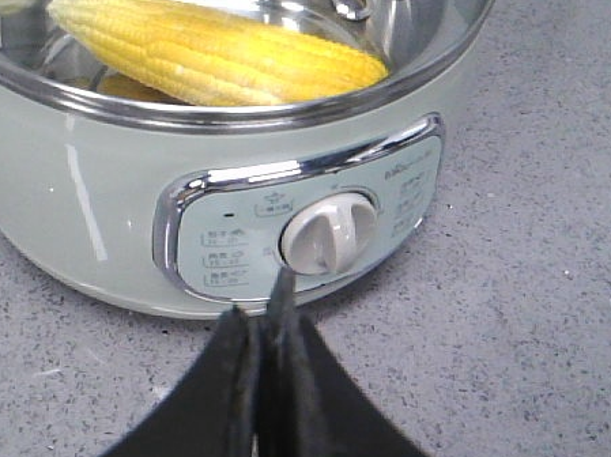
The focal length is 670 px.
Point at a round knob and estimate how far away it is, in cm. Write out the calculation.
Location: (323, 240)
Edges: (284, 259), (376, 214)
Span in pixels = sqrt((376 - 284)**2 + (259 - 214)**2) = 102 px
Real span ~ 3.8 cm
Distance = focal length * real span / span in pixels = 670 * 3.8 / 102 = 25.0 cm
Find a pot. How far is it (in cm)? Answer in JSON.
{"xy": [166, 208], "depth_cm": 23.2}
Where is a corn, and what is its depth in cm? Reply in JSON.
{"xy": [206, 56], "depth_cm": 30.5}
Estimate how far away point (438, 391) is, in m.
0.298
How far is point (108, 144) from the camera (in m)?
0.219
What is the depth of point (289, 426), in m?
0.090
